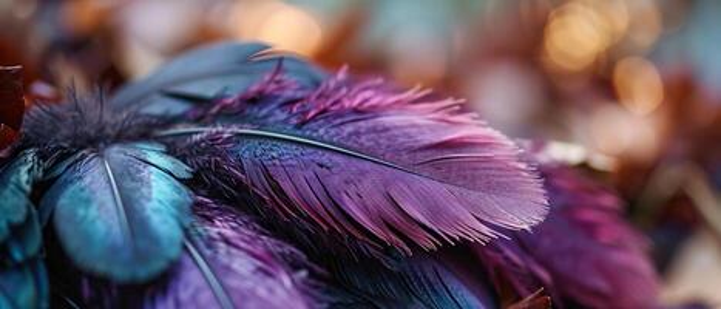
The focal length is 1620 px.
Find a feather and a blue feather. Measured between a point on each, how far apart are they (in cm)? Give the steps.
Feather: at (372, 162), depth: about 29.0 cm
Blue feather: at (209, 78), depth: about 33.2 cm
Difference in the image plane: about 3.7 cm
Depth difference = 33.2 - 29.0 = 4.2 cm
Straight-line distance = sqrt(difference in the image plane^2 + depth difference^2) = sqrt(3.7^2 + 4.2^2) = 5.6 cm
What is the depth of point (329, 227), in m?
0.283
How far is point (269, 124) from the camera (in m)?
0.301
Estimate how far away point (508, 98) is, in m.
0.490
